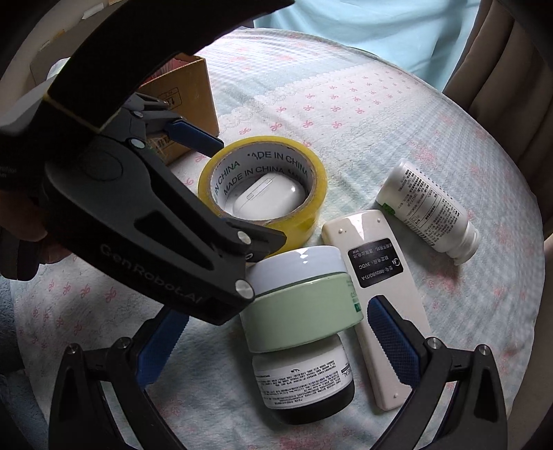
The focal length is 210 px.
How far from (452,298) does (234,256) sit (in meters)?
0.19

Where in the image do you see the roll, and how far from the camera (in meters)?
(311, 215), 0.134 meters

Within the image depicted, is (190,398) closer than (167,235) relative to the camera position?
No

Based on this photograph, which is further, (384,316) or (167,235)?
(384,316)

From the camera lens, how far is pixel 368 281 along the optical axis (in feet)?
0.44

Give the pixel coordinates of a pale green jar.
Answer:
(300, 311)

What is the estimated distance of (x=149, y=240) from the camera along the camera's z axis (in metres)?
0.05

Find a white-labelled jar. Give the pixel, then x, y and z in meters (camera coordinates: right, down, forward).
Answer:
[304, 380], at (0.013, 0.068, 0.083)

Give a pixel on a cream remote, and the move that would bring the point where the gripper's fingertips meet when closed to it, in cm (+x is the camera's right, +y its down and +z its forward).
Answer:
(380, 277), offset (7.2, -0.8, 0.5)

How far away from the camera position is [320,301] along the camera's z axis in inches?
3.51

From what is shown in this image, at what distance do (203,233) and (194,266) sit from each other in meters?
0.02

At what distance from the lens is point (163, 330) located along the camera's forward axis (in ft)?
0.26

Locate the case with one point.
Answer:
(266, 197)

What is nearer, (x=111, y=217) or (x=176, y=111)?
(x=111, y=217)

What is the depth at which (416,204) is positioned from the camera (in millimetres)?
141

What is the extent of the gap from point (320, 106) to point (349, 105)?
0.157ft

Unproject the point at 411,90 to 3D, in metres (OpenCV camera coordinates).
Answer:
(0.295, -0.322, 0.310)

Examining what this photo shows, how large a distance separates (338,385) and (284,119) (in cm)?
26.5

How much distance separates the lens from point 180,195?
0.07m

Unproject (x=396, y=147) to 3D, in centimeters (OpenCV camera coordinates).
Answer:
(14.7, -10.9, 21.4)

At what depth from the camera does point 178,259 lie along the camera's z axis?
0.193 ft

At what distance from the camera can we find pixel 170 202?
75 mm
